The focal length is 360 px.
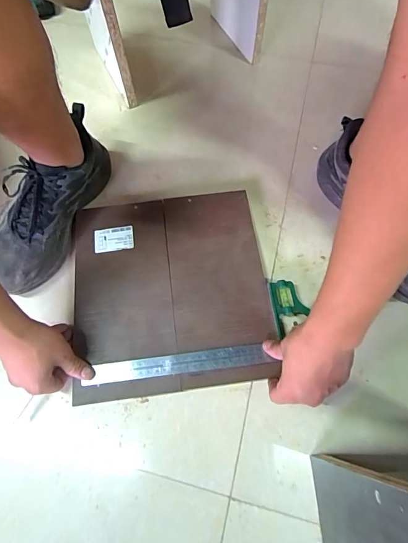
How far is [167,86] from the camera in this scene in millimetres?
728

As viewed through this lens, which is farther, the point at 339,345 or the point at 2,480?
the point at 2,480

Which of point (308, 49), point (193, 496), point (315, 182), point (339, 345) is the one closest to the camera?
point (339, 345)

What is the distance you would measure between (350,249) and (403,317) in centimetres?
30.0

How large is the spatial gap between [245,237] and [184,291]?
12.8 centimetres

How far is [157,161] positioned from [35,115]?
0.29 metres

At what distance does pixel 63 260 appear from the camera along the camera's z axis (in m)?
0.56

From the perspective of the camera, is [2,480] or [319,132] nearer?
[2,480]

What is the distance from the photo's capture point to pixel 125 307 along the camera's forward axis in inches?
20.36

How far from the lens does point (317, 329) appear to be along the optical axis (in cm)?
35.8

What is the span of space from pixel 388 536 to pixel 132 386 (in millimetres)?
316

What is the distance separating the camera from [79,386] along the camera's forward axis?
482 millimetres

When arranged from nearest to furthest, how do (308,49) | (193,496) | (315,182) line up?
(193,496) < (315,182) < (308,49)

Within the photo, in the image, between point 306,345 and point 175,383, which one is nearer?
point 306,345

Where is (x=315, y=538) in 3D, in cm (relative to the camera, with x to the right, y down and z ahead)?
(13.0, 30.9, 43.3)

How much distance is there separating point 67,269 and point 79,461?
26.8 centimetres

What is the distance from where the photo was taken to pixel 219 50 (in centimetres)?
82.5

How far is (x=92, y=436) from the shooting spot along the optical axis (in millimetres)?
476

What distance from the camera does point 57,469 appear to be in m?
0.47

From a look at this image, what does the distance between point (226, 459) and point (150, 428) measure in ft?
0.34

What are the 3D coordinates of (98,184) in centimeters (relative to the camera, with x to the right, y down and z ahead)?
(-18.1, -15.0, 60.4)

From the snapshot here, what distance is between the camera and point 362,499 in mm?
303

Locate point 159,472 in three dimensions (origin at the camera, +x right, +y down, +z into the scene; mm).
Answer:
(-56, 248, 457)
